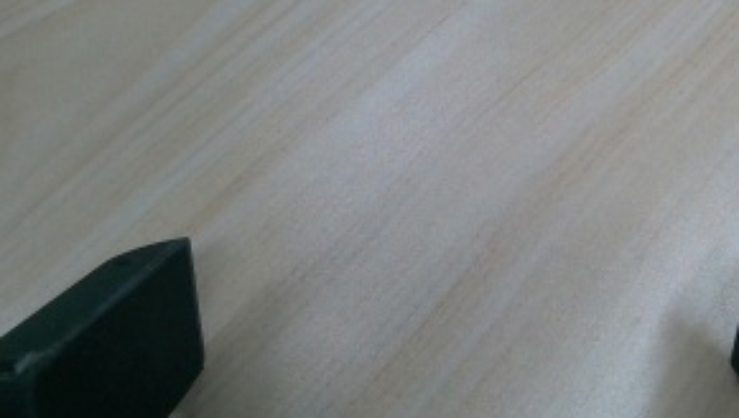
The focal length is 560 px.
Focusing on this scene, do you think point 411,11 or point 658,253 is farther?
point 411,11

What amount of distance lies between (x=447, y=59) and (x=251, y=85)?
0.045 metres

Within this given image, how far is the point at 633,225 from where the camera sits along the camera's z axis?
0.106 m

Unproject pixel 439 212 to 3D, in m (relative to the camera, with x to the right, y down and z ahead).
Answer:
(0.014, 0.001, 0.110)

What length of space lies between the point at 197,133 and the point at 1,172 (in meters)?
0.041

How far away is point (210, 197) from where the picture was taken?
0.116 metres

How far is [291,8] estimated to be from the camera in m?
0.139

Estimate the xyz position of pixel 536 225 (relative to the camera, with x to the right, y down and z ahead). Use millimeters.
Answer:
(33, 3, 108)

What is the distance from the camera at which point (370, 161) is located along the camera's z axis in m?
0.117

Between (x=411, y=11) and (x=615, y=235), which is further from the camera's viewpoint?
(x=411, y=11)

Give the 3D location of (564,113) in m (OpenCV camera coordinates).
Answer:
(0.043, -0.021, 0.120)

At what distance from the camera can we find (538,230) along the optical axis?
10.7cm

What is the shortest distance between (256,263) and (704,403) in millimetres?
85

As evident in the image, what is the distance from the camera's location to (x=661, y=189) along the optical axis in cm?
10.9

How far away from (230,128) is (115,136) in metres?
0.025

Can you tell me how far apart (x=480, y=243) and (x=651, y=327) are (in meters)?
0.035

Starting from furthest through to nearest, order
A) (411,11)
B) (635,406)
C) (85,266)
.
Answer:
(411,11), (85,266), (635,406)

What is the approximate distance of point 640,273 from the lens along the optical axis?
0.101 metres

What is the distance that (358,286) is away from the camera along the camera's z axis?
0.343 ft

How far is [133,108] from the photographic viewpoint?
12.8cm

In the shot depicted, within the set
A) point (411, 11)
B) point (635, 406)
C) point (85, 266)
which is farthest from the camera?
point (411, 11)

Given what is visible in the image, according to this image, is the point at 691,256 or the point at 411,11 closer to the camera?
the point at 691,256

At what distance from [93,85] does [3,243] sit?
1.57 inches
